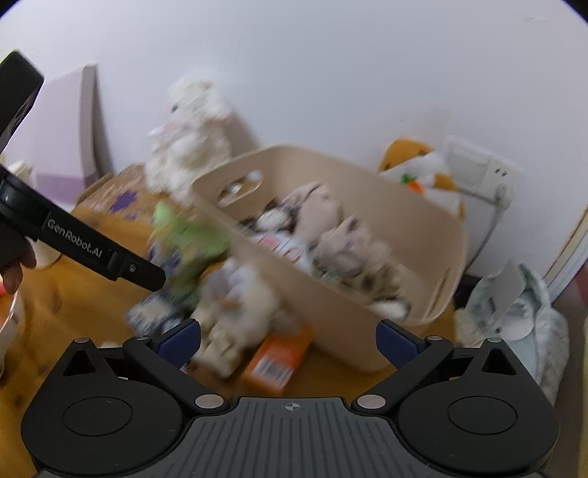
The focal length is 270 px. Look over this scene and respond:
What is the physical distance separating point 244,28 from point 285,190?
0.998 ft

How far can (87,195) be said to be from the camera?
1.580 ft

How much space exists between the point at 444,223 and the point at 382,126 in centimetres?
21.0

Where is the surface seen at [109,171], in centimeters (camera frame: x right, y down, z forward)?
(-53.0, -25.1, 63.7)

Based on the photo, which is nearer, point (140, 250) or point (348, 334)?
point (348, 334)

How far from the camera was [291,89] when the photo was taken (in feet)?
1.33

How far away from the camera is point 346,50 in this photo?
334 mm

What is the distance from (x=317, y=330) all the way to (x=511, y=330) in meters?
0.36

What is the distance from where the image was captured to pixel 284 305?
262mm

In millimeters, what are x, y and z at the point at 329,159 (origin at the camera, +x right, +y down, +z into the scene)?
(53, -141, 373)

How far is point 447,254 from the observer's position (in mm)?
290

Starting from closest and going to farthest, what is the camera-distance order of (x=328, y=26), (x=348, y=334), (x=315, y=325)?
(x=348, y=334), (x=315, y=325), (x=328, y=26)

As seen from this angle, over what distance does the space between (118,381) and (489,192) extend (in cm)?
56.3

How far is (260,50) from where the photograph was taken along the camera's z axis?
0.36 metres

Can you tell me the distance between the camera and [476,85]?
0.977 ft

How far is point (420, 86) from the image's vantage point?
338mm

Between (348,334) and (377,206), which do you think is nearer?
(348,334)

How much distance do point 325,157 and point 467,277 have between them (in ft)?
1.21

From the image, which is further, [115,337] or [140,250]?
[140,250]

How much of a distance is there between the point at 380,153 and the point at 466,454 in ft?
1.57

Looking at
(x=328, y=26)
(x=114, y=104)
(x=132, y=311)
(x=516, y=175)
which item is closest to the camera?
(x=132, y=311)

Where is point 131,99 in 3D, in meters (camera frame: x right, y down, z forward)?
(-0.371, -0.365, 0.473)

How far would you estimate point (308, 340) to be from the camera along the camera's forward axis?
0.25 meters
